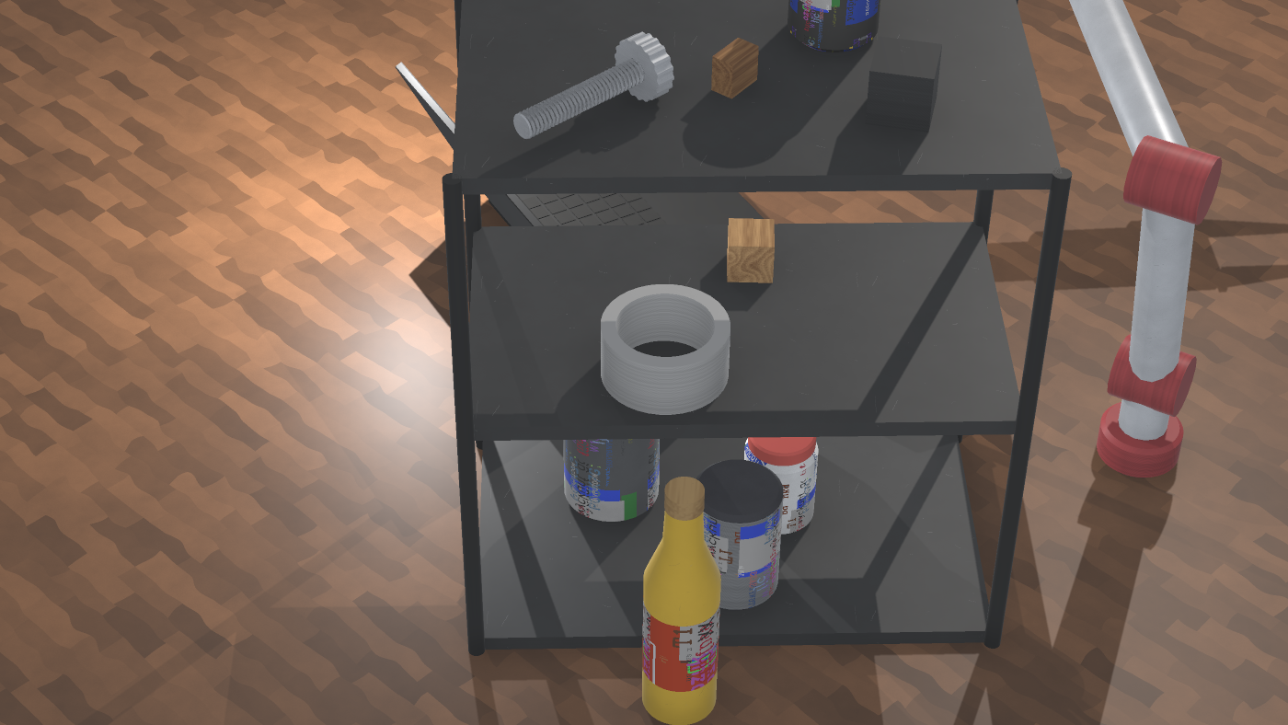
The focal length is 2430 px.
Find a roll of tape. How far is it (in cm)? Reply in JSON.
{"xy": [664, 374], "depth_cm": 183.0}
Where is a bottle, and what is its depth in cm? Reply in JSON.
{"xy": [681, 613], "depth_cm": 186.0}
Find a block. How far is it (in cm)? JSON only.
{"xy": [734, 67], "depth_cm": 175.3}
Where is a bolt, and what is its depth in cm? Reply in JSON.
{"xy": [629, 73], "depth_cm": 174.1}
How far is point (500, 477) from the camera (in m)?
2.142
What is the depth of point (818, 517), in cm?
210.7
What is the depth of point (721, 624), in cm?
201.0
